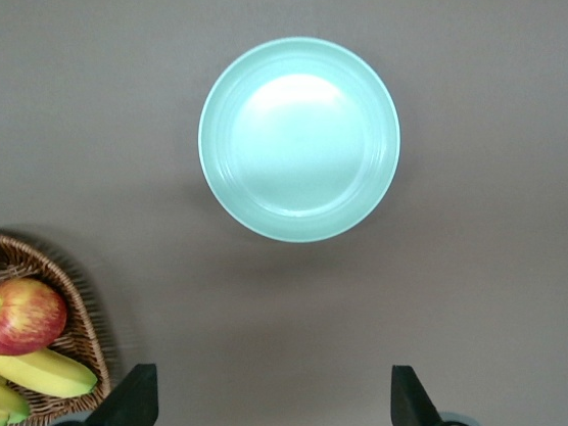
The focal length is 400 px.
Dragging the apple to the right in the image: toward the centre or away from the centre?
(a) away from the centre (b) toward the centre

b

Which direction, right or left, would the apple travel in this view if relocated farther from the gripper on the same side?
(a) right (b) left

b

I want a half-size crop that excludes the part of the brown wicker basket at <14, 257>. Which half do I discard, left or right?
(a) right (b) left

b

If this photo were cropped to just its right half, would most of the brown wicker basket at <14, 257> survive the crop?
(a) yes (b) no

b

